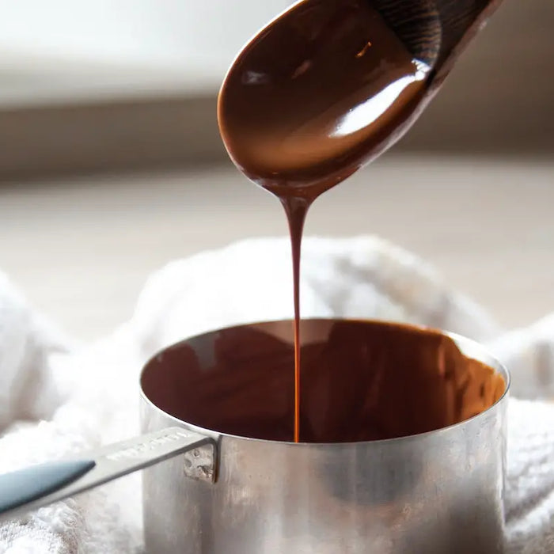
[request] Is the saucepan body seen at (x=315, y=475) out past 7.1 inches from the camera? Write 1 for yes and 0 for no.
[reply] 1
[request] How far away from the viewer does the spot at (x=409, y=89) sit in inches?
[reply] roughly 17.1 inches
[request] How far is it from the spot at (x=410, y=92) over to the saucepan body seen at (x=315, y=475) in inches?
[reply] roughly 5.1 inches
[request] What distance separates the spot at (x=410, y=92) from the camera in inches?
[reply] roughly 17.1 inches
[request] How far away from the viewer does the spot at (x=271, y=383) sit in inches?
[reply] roughly 18.0 inches
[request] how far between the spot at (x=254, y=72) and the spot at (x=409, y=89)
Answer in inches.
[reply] roughly 1.7 inches
